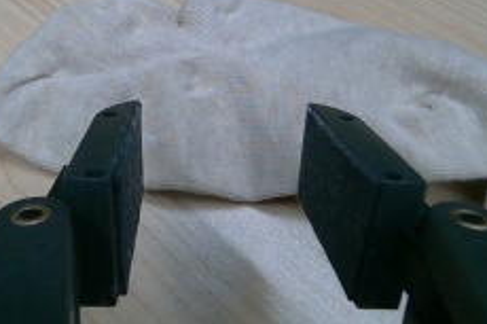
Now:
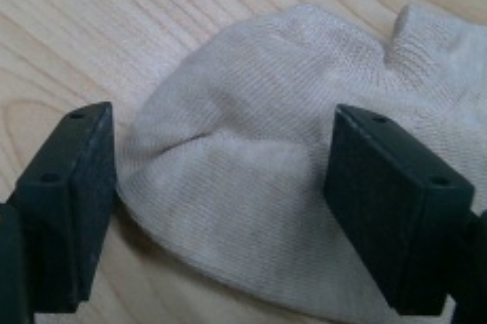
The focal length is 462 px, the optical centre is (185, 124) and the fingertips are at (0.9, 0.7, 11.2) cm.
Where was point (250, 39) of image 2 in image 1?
[78, 10]
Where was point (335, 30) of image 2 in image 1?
[139, 3]
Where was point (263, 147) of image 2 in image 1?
[84, 78]
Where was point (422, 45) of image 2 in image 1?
[201, 8]
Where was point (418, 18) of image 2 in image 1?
out of view
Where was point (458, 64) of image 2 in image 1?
[232, 20]
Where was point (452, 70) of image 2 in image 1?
[224, 23]
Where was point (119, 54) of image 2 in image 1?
out of view
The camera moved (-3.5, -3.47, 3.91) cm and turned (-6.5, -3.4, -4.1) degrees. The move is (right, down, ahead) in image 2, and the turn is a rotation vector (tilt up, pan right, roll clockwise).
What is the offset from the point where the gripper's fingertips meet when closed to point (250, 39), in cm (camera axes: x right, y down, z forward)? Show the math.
Match in image 1: (78, 10)
Lens distortion: small
Corrected for the turn = (78, 10) rotated by (6.5, 3.4, 4.1) degrees = (114, -52)
Shift in x = 114 − 250 = -136 px
Pixels from centre = 114 − 185 = -71 px
Depth = (focal length × move right − pixels from centre × move ahead) ÷ shift = (462 × (-3.5) − (-71) × 3.91) ÷ (-136) = (-1617 − (-277.61)) ÷ (-136) = -1339.39 ÷ (-136) = 9.8 cm
Right of the camera = (x − centre x) × depth ÷ focal length = (250 − 185) × 9.8 ÷ 462 = 1.4 cm
Down from the camera = (y − centre y) × depth ÷ focal length = (39 − 124) × 9.8 ÷ 462 = -1.8 cm
From the fingertips = (right, down, depth) − fingertips = (1.4, -1.8, 9.8) − (0.9, 0.7, 11.2) = (0.5, -2.5, -1.4) cm
Would the fingertips close on that exact spot? no
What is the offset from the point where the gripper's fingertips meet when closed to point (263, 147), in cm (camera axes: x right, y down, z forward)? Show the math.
Match in image 1: (84, 78)
Lens distortion: small
Corrected for the turn = (84, 78) rotated by (6.5, 3.4, 4.1) degrees = (116, 19)
Shift in x = 116 − 263 = -147 px
Pixels from centre = 116 − 185 = -69 px
Depth = (focal length × move right − pixels from centre × move ahead) ÷ shift = (462 × (-3.5) − (-69) × 3.91) ÷ (-147) = (-1617 − (-269.79)) ÷ (-147) = -1347.21 ÷ (-147) = 9.2 cm
Right of the camera = (x − centre x) × depth ÷ focal length = (263 − 185) × 9.2 ÷ 462 = 1.6 cm
Down from the camera = (y − centre y) × depth ÷ focal length = (147 − 124) × 9.2 ÷ 462 = 0.5 cm
From the fingertips = (right, down, depth) − fingertips = (1.6, 0.5, 9.2) − (0.9, 0.7, 11.2) = (0.7, -0.2, -2.0) cm
Would the fingertips close on that exact spot? yes
